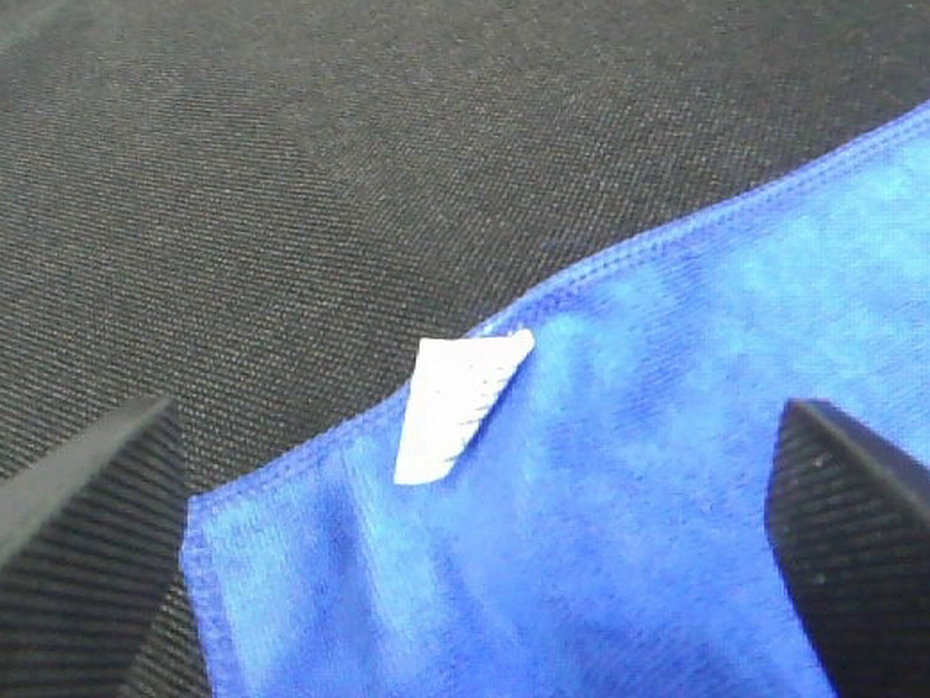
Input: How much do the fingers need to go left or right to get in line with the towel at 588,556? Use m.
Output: right: 0.020
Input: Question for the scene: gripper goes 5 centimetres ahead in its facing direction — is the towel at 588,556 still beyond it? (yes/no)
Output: No.
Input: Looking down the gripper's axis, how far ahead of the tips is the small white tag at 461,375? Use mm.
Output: 57
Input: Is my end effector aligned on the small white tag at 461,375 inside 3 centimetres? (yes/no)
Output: Yes.
